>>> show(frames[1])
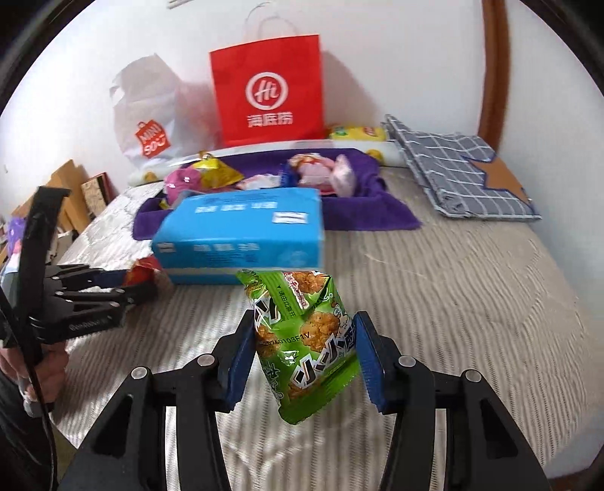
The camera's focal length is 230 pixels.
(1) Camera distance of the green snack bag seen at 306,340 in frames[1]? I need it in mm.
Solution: It's about 101 millimetres away.
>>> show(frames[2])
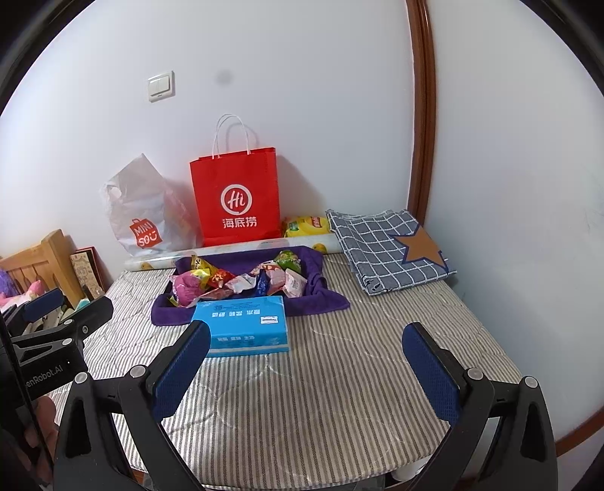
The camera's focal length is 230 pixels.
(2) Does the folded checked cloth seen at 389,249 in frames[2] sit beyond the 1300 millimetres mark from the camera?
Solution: No
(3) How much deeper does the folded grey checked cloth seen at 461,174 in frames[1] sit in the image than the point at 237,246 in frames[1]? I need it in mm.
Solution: The folded grey checked cloth seen at 461,174 in frames[1] is 157 millimetres farther back.
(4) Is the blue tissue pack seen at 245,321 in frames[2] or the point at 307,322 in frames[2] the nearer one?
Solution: The blue tissue pack seen at 245,321 in frames[2] is nearer the lens.
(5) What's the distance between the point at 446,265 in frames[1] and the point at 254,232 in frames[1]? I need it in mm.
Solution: Estimated: 195 millimetres.
